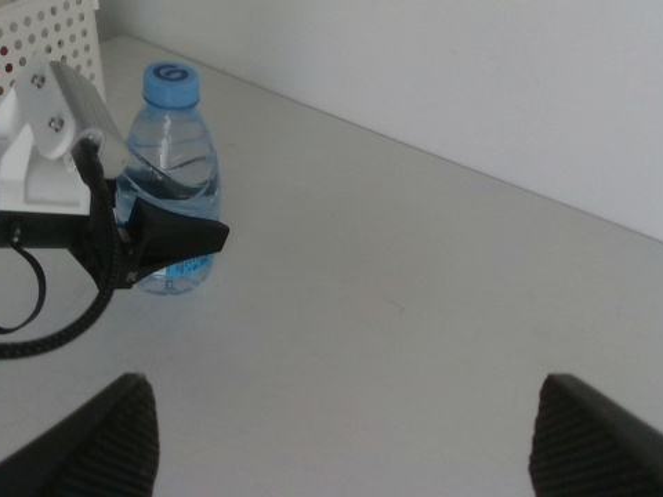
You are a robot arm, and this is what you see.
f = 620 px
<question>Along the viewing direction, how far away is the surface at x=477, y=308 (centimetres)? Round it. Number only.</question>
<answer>49</answer>
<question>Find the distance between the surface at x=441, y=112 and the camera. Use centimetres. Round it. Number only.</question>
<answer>62</answer>
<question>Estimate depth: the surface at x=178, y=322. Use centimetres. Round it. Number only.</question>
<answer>47</answer>
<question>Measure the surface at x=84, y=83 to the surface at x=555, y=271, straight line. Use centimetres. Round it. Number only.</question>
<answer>39</answer>
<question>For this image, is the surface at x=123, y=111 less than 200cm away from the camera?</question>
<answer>Yes.</answer>
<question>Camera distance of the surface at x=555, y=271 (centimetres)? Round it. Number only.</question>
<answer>53</answer>
